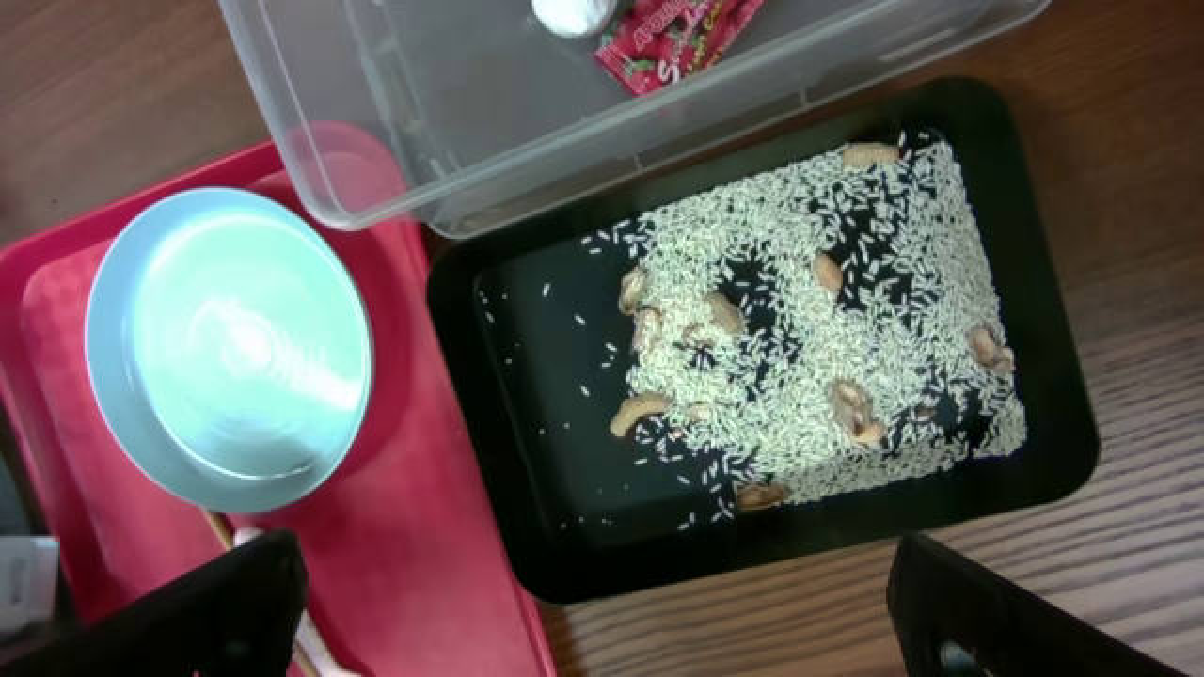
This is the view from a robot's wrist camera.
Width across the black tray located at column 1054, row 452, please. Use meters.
0.191 meters

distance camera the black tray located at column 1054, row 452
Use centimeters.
26.6 centimeters

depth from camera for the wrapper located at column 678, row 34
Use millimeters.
289 millimeters

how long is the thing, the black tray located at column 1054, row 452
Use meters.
0.271 meters

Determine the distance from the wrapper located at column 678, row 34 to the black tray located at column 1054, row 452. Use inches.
10.0 inches

